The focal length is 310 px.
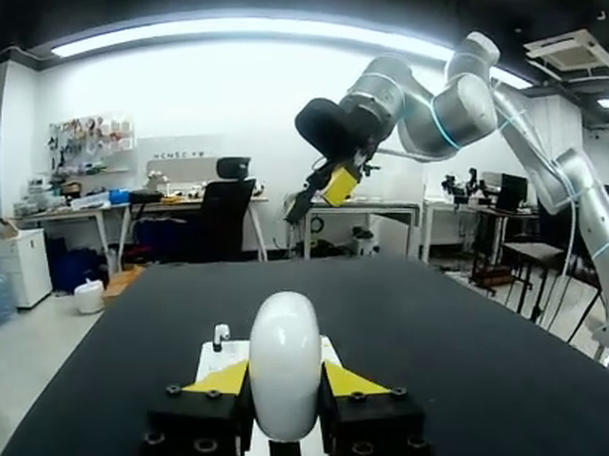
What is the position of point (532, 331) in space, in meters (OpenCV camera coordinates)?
(0.367, 0.157, 0.371)

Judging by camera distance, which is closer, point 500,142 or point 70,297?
point 70,297

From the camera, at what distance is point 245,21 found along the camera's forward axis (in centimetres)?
236.7

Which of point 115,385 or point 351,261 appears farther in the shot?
point 351,261

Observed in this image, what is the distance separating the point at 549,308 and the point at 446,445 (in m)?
2.56

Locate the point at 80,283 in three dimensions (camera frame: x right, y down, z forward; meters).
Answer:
(-1.967, 0.460, 2.157)

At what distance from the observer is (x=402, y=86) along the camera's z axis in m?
0.46

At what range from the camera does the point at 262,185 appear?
3.06 meters

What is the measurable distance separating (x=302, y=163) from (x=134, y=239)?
1.82 m

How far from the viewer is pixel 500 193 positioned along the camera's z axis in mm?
2450

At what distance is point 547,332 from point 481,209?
8.570 ft

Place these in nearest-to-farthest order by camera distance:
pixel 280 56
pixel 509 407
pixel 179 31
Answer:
pixel 509 407 < pixel 179 31 < pixel 280 56

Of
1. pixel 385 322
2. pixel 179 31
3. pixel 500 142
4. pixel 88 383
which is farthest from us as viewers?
pixel 500 142

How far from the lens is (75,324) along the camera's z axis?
65.57 inches

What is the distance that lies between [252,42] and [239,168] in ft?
5.92

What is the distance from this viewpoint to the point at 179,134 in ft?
9.37

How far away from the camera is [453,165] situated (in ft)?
11.32

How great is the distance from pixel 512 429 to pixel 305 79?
335.1 centimetres

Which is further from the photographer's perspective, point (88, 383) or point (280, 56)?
point (280, 56)

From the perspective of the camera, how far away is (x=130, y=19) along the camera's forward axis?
2.15 meters

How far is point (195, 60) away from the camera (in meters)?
2.78

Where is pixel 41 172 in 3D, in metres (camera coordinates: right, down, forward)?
(-3.005, -0.705, 2.538)

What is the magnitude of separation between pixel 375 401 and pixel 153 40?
372.9 centimetres
